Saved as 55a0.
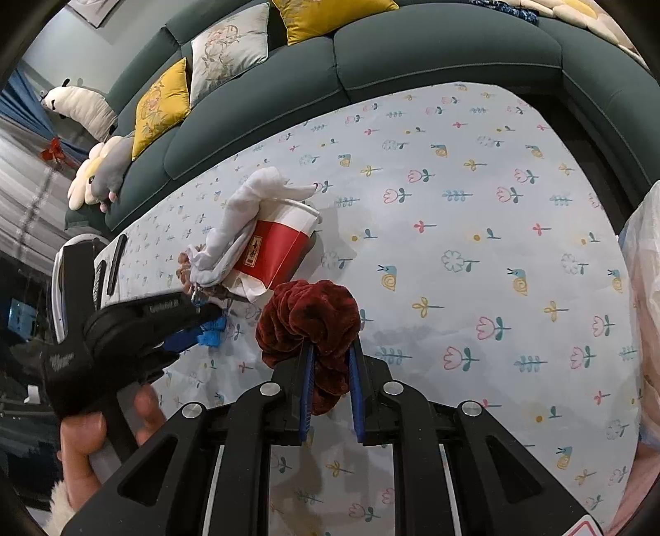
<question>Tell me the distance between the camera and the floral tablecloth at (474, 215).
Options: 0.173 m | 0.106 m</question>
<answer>0.173 m</answer>
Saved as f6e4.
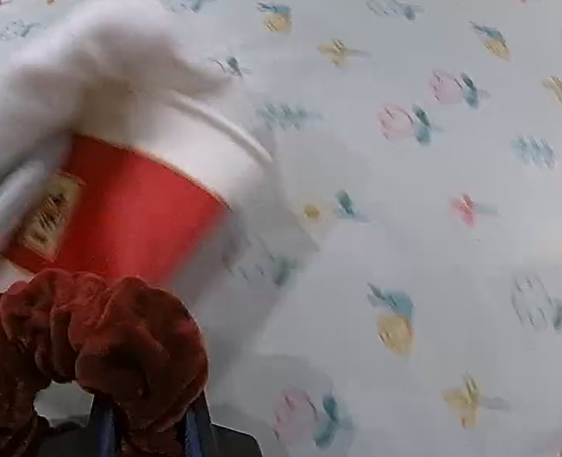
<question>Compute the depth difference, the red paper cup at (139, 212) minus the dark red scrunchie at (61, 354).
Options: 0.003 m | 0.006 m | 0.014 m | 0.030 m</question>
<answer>0.030 m</answer>
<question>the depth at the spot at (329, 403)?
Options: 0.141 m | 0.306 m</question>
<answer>0.141 m</answer>
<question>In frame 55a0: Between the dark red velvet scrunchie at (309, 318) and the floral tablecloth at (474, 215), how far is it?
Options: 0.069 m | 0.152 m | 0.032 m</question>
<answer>0.152 m</answer>
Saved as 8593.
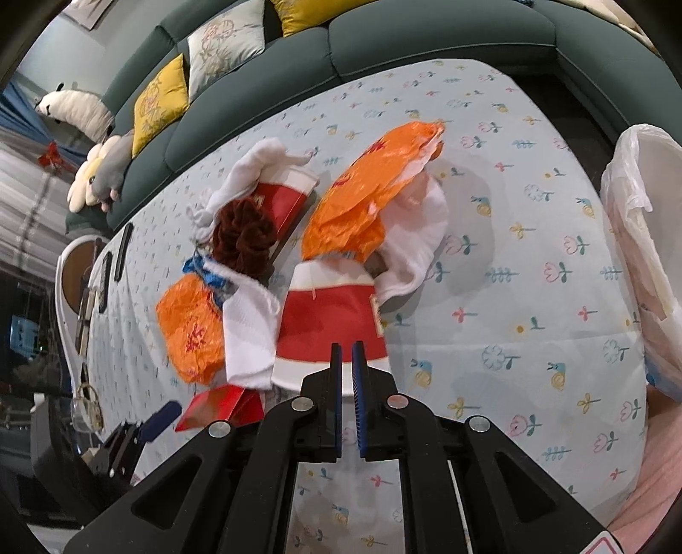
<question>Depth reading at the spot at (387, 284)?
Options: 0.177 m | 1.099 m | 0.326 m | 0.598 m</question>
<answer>0.177 m</answer>
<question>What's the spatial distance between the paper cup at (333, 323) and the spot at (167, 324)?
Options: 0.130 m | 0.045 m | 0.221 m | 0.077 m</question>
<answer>0.221 m</answer>
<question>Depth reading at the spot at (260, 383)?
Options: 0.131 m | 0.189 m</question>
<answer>0.189 m</answer>
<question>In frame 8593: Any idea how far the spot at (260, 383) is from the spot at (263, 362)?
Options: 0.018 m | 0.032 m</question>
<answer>0.018 m</answer>
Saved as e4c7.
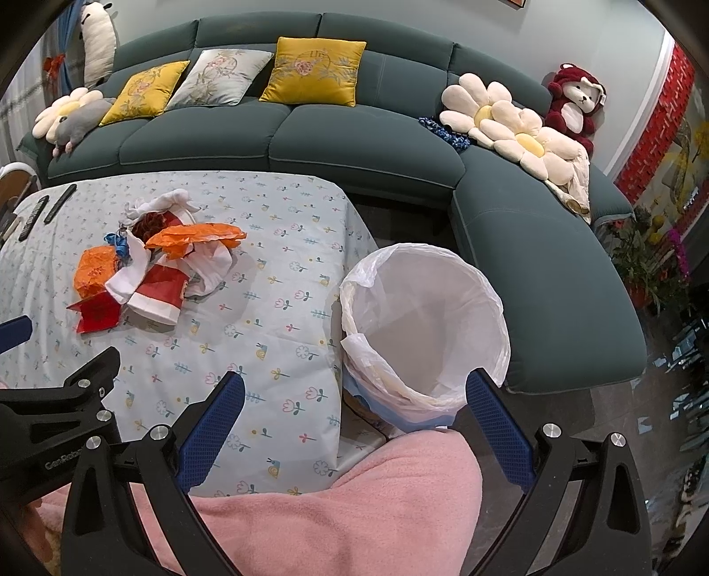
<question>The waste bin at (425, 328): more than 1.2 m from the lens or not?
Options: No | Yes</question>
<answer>No</answer>
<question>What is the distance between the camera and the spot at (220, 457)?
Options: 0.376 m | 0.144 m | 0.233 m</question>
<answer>0.233 m</answer>
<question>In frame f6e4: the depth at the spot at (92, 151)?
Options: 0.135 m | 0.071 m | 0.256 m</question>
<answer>0.135 m</answer>
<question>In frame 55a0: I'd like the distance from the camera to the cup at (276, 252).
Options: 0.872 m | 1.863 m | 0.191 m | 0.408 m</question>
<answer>0.191 m</answer>
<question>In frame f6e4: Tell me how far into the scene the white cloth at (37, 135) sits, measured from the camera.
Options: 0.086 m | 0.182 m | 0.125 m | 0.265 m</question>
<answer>0.125 m</answer>
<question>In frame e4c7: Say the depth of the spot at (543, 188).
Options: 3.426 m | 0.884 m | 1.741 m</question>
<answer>0.884 m</answer>
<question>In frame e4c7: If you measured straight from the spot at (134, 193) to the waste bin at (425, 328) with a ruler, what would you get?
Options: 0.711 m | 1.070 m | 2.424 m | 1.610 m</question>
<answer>0.711 m</answer>
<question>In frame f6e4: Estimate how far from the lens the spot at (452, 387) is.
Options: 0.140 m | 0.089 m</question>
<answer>0.140 m</answer>
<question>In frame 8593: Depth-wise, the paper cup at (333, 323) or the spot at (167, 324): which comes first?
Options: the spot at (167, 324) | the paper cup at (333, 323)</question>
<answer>the paper cup at (333, 323)</answer>
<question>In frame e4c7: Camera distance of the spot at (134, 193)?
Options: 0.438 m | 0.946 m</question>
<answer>0.438 m</answer>
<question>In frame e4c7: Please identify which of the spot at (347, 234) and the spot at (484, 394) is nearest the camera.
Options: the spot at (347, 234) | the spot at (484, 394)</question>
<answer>the spot at (484, 394)</answer>
